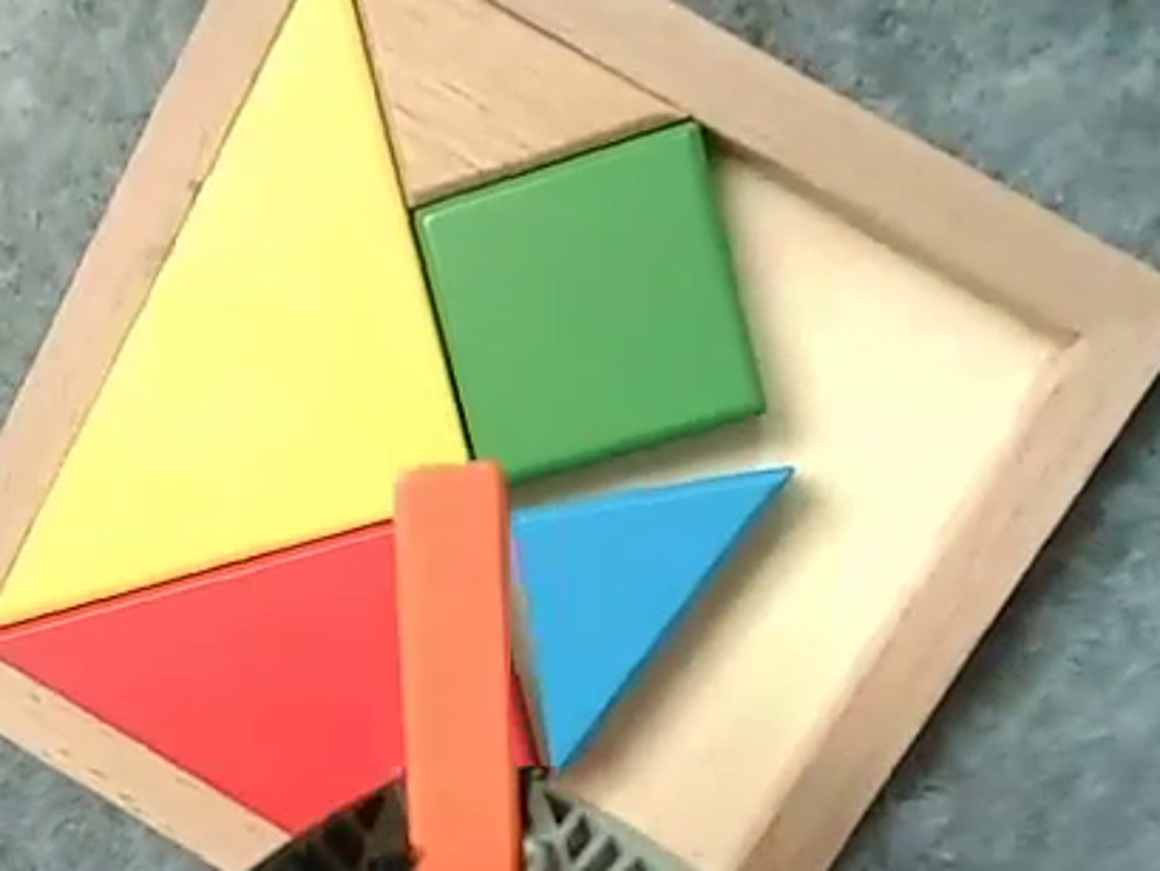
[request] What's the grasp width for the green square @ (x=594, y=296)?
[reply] 1.4 in.
